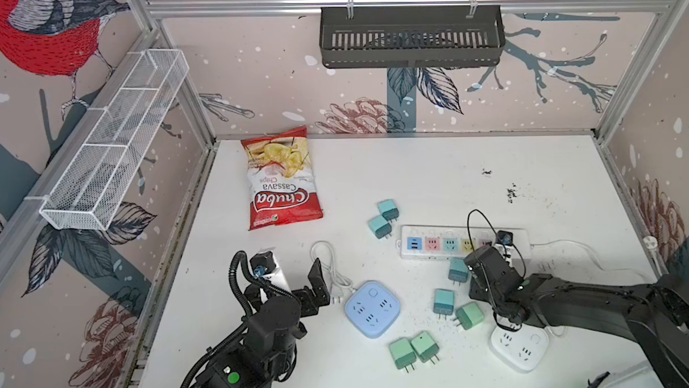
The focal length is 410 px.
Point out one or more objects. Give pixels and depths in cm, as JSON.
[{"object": "green plug adapter", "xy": [401, 349], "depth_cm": 83.5}, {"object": "green plug adapter", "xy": [426, 349], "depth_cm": 82.0}, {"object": "red white cassava chips bag", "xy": [282, 189], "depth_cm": 106.3}]
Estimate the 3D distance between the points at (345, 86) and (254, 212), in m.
0.42
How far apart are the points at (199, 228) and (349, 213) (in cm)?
37.9
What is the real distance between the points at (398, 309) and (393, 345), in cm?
7.3
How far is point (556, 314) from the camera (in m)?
0.61
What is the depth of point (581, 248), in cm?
98.5
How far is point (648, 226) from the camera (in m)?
1.06
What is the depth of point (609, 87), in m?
1.15
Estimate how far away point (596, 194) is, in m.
1.10
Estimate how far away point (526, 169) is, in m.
1.15
